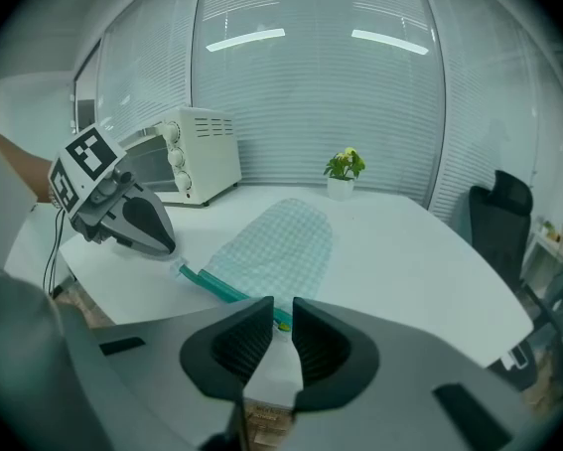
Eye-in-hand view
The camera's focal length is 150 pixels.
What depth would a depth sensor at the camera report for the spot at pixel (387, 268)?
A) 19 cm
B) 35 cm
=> A
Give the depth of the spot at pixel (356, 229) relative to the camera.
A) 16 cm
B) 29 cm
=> B
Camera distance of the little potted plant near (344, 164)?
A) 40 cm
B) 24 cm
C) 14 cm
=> A
